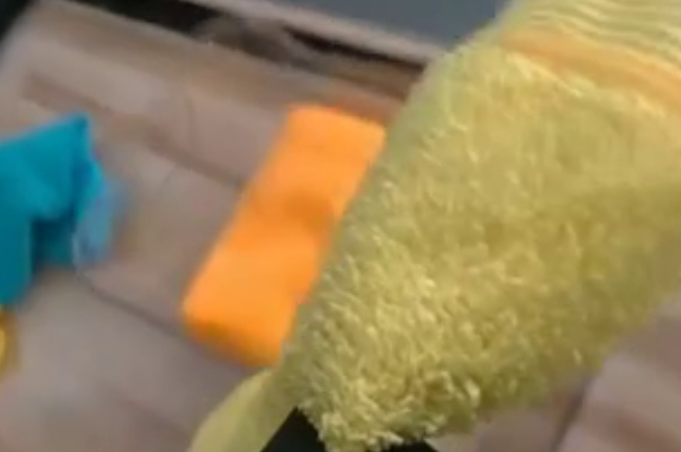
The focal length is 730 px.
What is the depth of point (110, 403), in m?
0.46
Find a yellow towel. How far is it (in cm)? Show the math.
Location: (599, 133)
Edge pixels: (357, 196), (583, 372)
Span in the image = √((583 - 357)² + (372 - 196)²) = 286 px
Actual span ≈ 4.1 cm
Distance from the camera = focal length × actual span / span in the image = 730 × 4.1 / 286 = 10.5 cm
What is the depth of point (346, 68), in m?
0.49
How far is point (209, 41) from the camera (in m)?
0.54
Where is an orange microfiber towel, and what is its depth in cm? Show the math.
Location: (254, 278)
Edge pixels: (219, 351), (338, 109)
Span in the image = √((338 - 219)² + (351 - 109)²) = 270 px
Actual span ≈ 15.3 cm
Distance from the camera = focal length × actual span / span in the image = 730 × 15.3 / 270 = 41.4 cm
